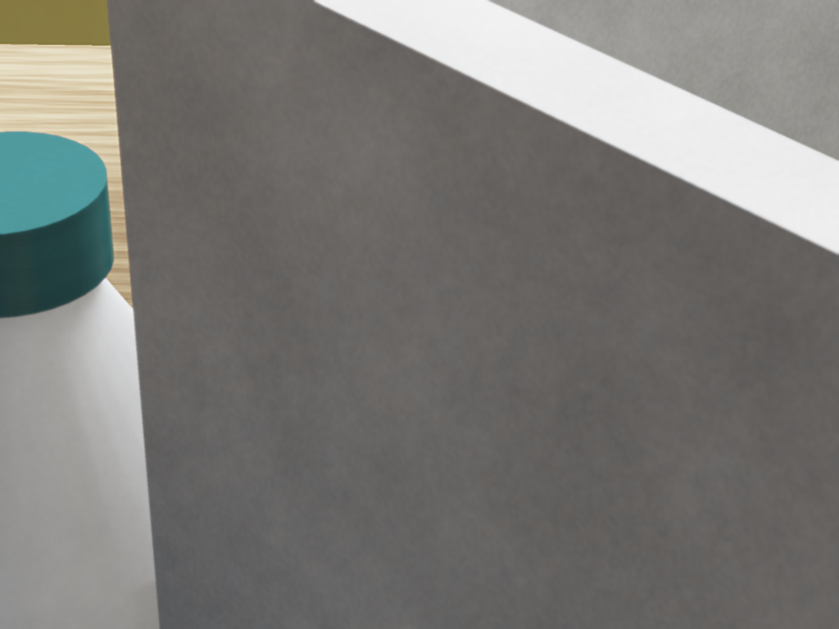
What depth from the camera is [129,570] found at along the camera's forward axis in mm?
439

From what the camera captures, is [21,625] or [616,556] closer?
[616,556]

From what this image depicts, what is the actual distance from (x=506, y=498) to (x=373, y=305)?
0.090 feet

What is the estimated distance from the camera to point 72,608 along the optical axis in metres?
0.436

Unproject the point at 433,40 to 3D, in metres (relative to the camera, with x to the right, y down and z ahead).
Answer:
(0.002, -0.030, 0.342)

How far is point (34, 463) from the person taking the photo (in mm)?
435

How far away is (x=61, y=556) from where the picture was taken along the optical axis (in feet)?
1.429

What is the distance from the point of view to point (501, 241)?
1.119 ft

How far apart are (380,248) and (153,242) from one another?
48 mm

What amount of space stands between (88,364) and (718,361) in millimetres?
141

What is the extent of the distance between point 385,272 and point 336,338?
0.63 inches

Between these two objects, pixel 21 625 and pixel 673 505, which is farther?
pixel 21 625

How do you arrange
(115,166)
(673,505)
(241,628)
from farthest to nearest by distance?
(115,166), (241,628), (673,505)

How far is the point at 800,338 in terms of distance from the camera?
1.015 ft

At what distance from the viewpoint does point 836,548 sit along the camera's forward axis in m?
0.317

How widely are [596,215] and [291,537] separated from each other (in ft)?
0.287

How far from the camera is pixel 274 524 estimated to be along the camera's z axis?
0.400 m

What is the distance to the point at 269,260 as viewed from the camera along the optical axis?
37.8 cm

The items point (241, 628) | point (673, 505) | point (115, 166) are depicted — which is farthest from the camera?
point (115, 166)

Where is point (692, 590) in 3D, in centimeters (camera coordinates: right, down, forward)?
(2.9, 2.9, 33.8)

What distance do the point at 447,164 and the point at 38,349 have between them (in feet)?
0.358

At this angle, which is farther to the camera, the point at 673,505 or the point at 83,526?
the point at 83,526

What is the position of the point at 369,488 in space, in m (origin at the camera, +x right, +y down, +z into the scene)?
(-0.006, 0.021, 0.380)
